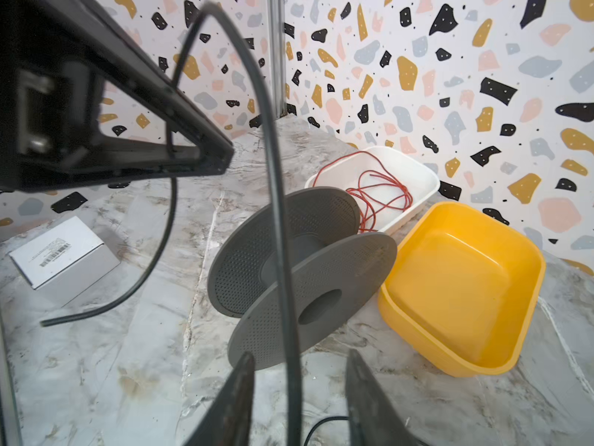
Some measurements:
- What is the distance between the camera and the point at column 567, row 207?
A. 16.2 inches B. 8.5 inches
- A
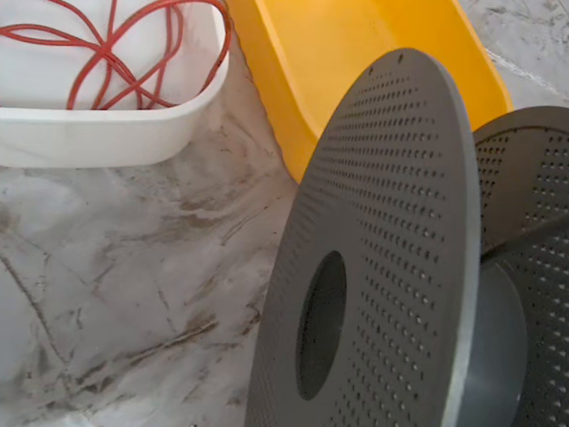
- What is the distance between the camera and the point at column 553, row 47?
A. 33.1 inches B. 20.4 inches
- B
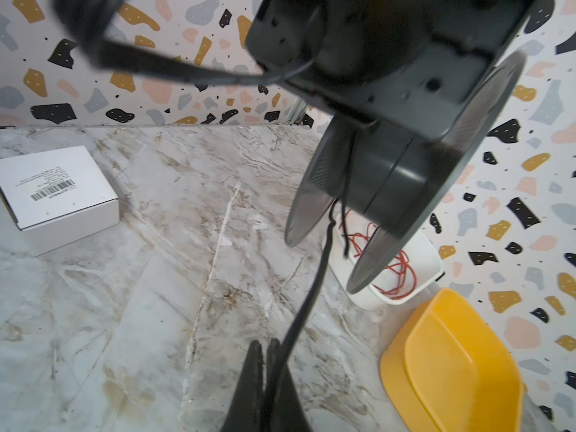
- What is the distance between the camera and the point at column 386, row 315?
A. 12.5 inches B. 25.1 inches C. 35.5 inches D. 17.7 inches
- D
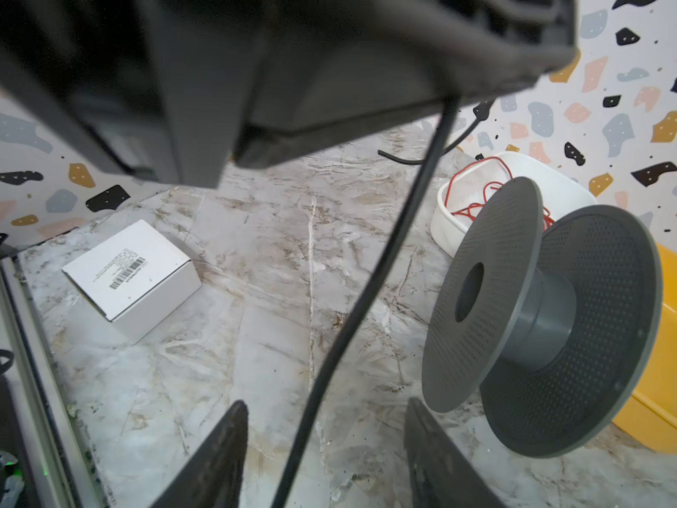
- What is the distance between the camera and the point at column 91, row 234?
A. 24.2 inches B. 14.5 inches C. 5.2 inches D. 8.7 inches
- B
